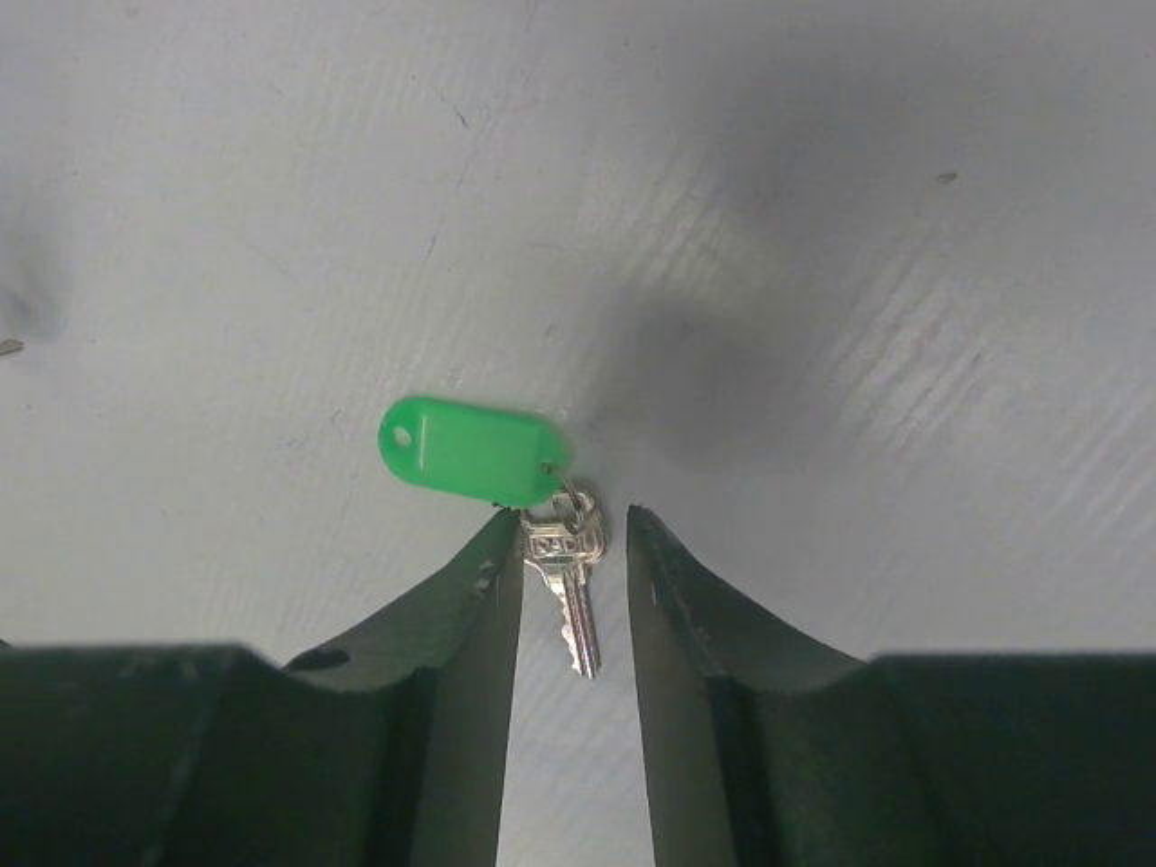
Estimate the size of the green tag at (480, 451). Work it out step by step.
Real size ≈ 4.9 cm
Edges: (380, 428), (563, 471)
Size in pixels = √((563 − 380)² + (471 − 428)²) = 188 px
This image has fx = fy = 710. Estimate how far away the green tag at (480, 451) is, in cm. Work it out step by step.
Depth = focal length × real size / size in pixels = 710 × 4.9 / 188 = 18.5 cm
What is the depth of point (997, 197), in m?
0.133
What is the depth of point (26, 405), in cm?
21.0
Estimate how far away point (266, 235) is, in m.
0.174
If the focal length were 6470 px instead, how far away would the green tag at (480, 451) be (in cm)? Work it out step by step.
Depth = focal length × real size / size in pixels = 6470 × 4.9 / 188 = 168.6 cm
